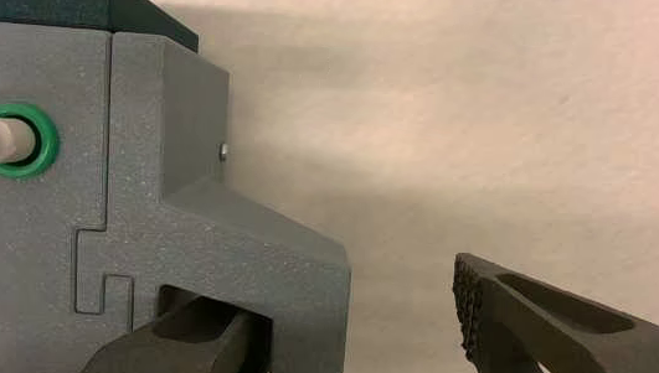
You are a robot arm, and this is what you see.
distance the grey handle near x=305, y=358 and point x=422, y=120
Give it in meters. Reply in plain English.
The straight-line distance between the grey handle near x=305, y=358 and point x=422, y=120 is 0.109 m.
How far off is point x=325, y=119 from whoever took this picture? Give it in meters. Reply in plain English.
From the lens, point x=325, y=119 is about 0.185 m away.
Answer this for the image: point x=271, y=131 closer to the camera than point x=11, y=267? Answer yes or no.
no
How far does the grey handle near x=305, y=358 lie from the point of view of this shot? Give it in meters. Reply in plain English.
Looking through the camera, the grey handle near x=305, y=358 is about 0.101 m away.
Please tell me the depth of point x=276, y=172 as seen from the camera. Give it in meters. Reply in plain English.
Point x=276, y=172 appears at a camera distance of 0.187 m.
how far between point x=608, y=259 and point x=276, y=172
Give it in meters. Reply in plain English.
The real-world distance between point x=608, y=259 and point x=276, y=172 is approximately 0.128 m.
